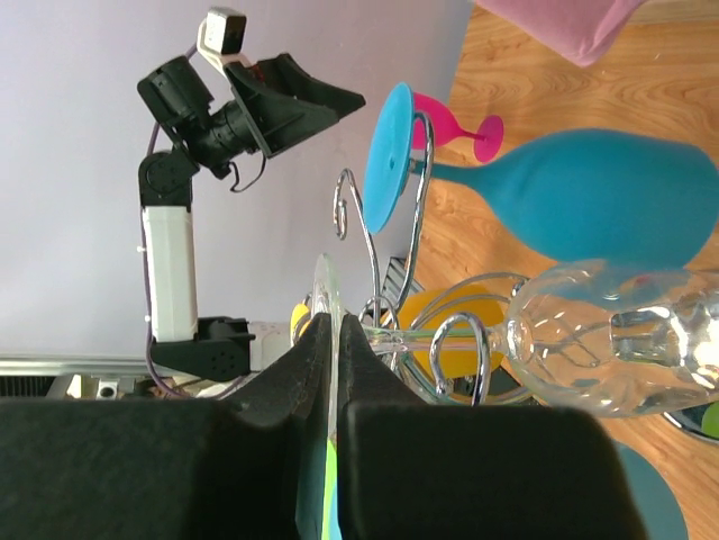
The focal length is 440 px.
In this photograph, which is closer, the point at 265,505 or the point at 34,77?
the point at 265,505

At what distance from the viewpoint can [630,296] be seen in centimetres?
16.8

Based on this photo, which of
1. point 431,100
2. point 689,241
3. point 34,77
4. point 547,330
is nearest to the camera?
point 547,330

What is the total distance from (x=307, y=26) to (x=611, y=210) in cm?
72.9

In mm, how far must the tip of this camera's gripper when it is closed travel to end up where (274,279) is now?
821

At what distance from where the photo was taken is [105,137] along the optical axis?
0.77 m

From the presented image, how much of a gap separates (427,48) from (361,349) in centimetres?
88.1

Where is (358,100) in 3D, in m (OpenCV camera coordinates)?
(0.003, -0.197, 0.517)

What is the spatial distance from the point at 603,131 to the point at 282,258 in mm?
767

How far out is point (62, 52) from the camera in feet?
2.30

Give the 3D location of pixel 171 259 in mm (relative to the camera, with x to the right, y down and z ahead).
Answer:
(-229, -10, 540)

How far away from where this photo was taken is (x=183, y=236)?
0.54m

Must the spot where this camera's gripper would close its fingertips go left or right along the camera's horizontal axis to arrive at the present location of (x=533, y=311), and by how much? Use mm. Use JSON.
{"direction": "right", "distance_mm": 74}

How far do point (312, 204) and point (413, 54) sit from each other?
35.5cm

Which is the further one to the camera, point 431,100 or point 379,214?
point 431,100

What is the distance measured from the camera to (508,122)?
663 millimetres

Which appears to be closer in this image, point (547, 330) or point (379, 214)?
point (547, 330)

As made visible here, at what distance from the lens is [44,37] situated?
0.69m

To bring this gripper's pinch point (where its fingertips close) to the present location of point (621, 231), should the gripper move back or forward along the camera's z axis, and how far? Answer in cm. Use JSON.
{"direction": "forward", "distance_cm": 6.9}

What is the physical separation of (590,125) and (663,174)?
0.35m

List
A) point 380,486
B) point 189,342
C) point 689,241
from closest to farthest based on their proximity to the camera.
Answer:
1. point 380,486
2. point 689,241
3. point 189,342

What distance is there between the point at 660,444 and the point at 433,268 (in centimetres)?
48.0

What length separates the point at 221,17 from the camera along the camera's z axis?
445 mm

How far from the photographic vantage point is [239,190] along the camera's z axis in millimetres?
858

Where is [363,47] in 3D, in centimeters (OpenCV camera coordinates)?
(1.4, -41.3, 82.1)

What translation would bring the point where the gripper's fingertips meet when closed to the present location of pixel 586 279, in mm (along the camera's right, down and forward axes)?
(99, -14, 26)

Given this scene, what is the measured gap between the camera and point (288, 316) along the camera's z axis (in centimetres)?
99.2
